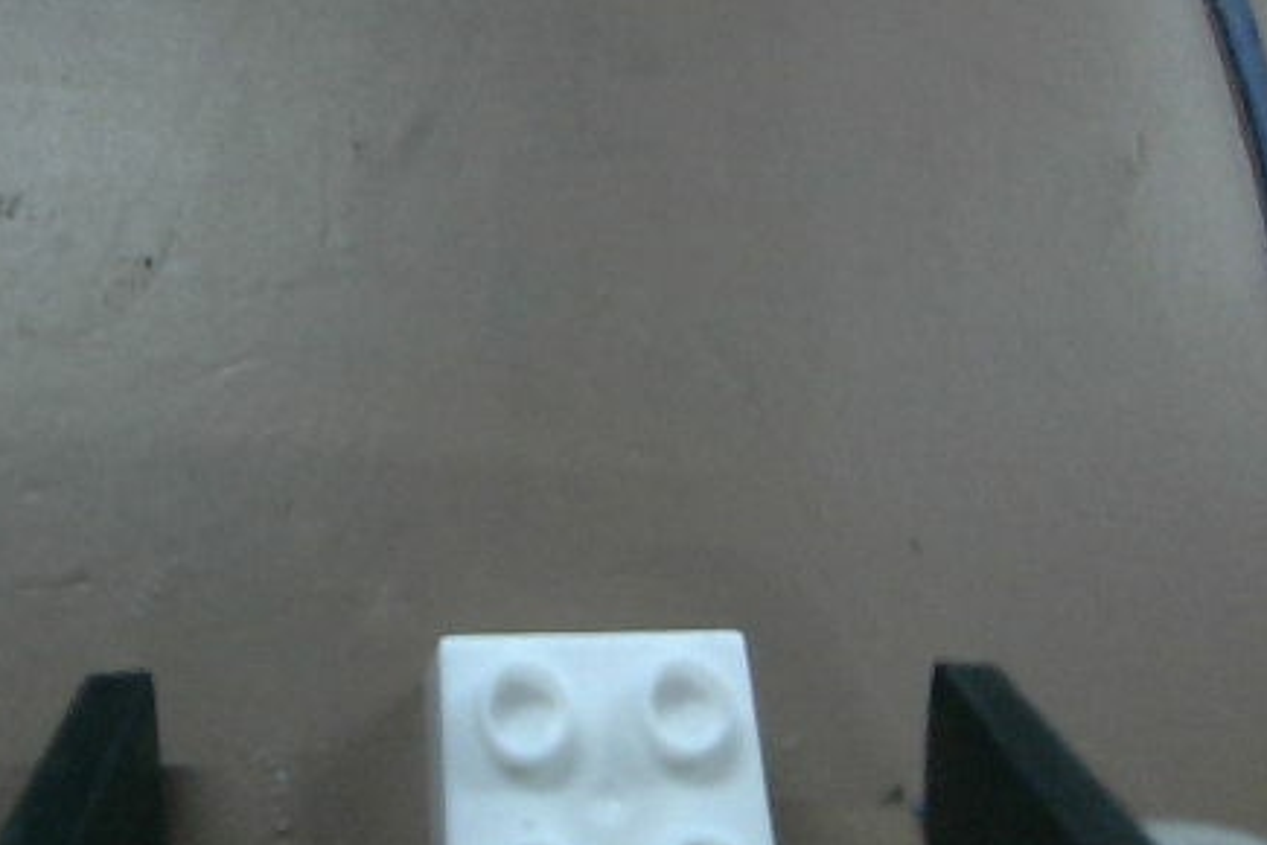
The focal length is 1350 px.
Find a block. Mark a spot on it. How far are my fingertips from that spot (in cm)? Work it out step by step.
Where the fingertips would meet: at (539, 712), depth ≈ 16.0 cm
Block: at (598, 764), depth ≈ 13.2 cm
Ahead = object depth - fingertip depth = 13.2 - 16.0 = -2.8 cm
Right of the fingertips ≈ 0.4 cm
Down from the fingertips ≈ -0.5 cm
Straight-line distance = sqrt(ahead^2 + right^2 + down^2) = sqrt((-2.8)^2 + 0.4^2 + (-0.5)^2) = 2.9 cm
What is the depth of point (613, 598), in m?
0.16
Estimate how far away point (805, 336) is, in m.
0.18
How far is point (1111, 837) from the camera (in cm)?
11.1
